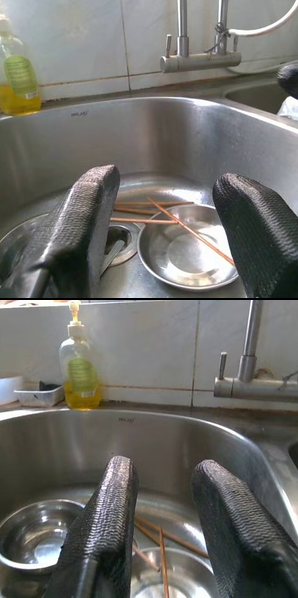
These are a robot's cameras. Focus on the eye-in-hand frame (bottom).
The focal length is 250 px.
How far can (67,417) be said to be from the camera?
484 millimetres

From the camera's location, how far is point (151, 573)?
0.37m

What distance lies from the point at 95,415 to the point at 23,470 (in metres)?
0.17

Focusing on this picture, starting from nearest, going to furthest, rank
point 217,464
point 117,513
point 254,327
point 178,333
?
point 117,513, point 217,464, point 254,327, point 178,333

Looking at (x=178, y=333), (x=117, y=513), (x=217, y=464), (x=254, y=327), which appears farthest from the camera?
(x=178, y=333)

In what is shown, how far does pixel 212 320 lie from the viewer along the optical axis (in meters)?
0.43

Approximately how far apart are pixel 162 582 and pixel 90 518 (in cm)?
34.3

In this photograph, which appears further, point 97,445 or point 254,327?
point 97,445

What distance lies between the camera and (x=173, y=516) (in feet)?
1.55

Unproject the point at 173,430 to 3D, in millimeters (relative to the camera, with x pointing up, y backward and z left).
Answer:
(33, -451, -42)

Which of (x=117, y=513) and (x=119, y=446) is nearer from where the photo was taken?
(x=117, y=513)

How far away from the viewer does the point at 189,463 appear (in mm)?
447

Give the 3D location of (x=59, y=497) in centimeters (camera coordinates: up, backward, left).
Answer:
(-9.7, -50.7, 18.1)

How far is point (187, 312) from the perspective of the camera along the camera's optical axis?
43.1cm

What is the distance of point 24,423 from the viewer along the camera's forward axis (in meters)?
0.45

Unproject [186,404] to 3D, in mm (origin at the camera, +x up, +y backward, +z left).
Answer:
(88, -494, -73)

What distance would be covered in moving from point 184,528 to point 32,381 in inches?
17.75

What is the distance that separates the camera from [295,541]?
0.605 feet

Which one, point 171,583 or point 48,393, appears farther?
point 48,393

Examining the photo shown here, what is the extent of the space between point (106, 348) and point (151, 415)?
163mm

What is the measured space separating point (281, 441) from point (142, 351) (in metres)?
0.29

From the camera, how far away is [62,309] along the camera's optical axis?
479 mm

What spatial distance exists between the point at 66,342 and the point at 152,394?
185 millimetres
